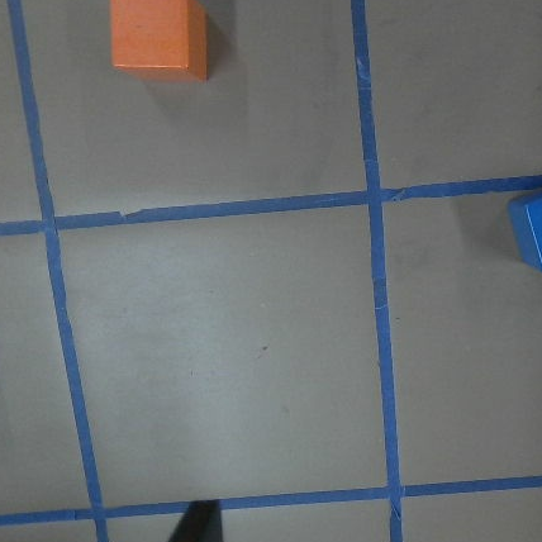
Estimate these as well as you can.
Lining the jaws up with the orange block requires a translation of 136 millimetres to the left and 205 millimetres up.
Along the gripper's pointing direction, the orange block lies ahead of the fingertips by 228 millimetres.
